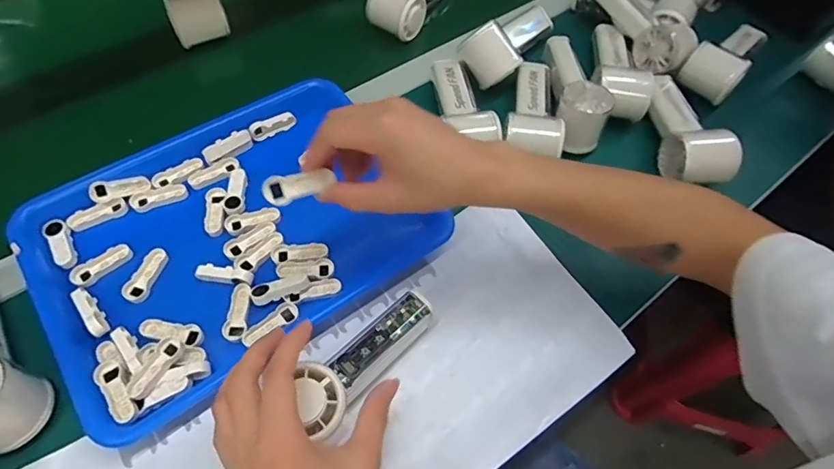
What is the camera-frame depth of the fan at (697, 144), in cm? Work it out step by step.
Edge pixels: (652, 98), (737, 173)
True size across the line of sight ≈ 12.5 cm
Size in the image = sqrt((737 - 652)^2 + (173 - 98)^2) = 113 px
Focal length ≈ 470 px
Depth = focal length * true size / size in the image = 470 * 12.5 / 113 = 52.0 cm
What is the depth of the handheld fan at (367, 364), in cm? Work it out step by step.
Edge pixels: (418, 292), (302, 421)
True size across the line of sight ≈ 13.4 cm
Size in the image = sqrt((418 - 302)^2 + (421 - 292)^2) = 173 px
Depth = focal length * true size / size in the image = 470 * 13.4 / 173 = 36.4 cm
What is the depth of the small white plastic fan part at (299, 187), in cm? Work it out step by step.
Edge pixels: (262, 192), (336, 181)
True size across the line of sight ≈ 5.5 cm
Size in the image = sqrt((336 - 262)^2 + (192 - 181)^2) = 75 px
Depth = focal length * true size / size in the image = 470 * 5.5 / 75 = 34.5 cm
